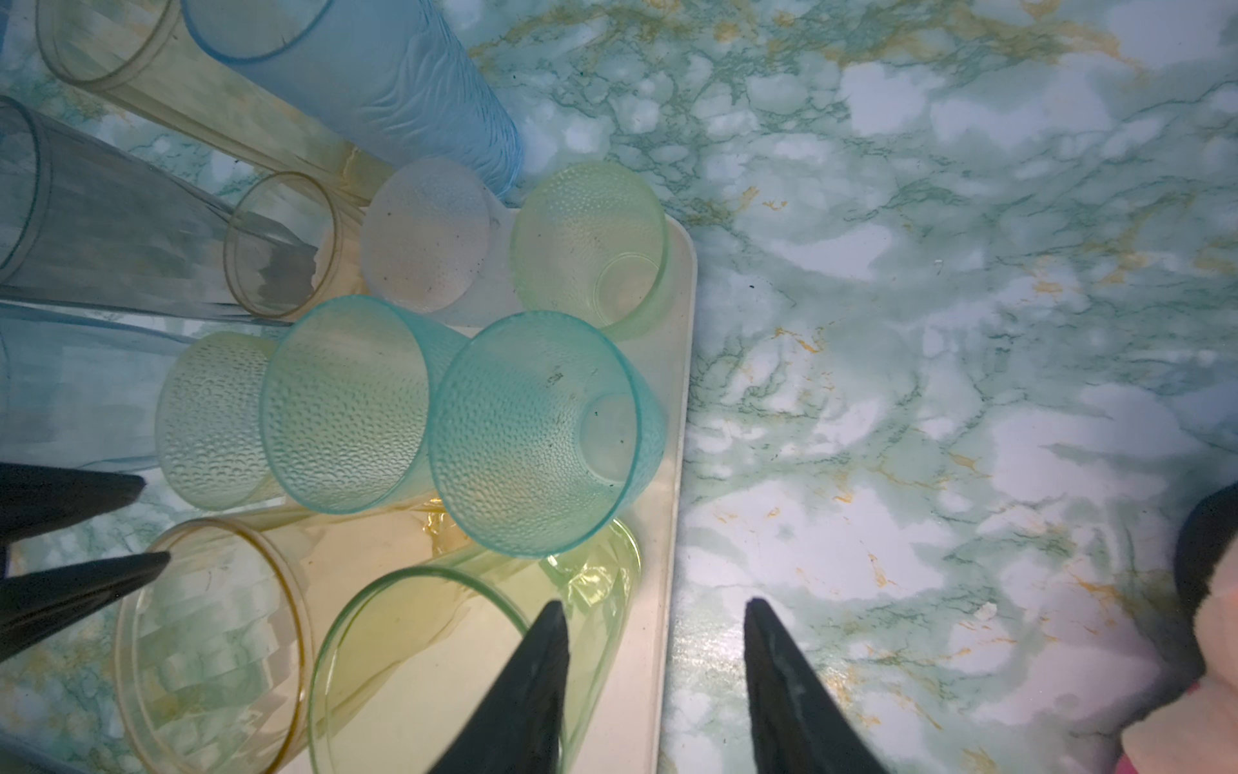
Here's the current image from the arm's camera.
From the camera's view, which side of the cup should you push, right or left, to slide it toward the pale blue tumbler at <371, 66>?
right
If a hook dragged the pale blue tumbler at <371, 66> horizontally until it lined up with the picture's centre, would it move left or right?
right
